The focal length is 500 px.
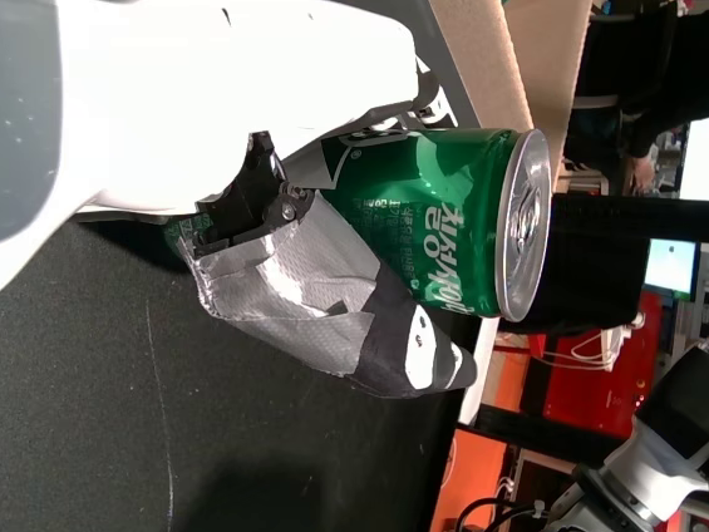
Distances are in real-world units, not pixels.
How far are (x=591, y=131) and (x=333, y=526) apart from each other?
2.135 metres

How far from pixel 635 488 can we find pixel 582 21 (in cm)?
32.2

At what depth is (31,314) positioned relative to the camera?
164 millimetres

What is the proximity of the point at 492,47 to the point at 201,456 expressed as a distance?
0.711 feet

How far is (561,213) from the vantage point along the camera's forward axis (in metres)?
0.643

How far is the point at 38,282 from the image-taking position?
0.539ft

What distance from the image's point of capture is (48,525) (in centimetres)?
17.8

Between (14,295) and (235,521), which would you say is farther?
(235,521)

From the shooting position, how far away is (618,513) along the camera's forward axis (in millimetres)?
299

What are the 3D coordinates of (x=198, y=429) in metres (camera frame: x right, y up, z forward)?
(-0.071, -0.075, 0.230)

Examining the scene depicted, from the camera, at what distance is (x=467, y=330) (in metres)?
0.521

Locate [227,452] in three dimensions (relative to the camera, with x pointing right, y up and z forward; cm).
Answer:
(-6.2, -9.2, 24.7)

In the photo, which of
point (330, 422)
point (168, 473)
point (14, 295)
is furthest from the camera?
point (330, 422)

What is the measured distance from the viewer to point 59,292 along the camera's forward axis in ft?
0.560

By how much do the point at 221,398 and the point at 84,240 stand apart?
0.101m

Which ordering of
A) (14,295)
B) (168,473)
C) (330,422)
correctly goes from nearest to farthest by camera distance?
(14,295)
(168,473)
(330,422)

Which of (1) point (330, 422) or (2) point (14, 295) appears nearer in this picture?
(2) point (14, 295)

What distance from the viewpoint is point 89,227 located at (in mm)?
176

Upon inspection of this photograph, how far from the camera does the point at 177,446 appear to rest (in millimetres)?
221

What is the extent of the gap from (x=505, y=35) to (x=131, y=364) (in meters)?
0.190

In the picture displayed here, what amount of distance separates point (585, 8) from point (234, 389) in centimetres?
35.9

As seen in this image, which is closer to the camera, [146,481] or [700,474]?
[146,481]

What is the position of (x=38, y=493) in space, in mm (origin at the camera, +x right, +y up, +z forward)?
(-109, -78, 173)
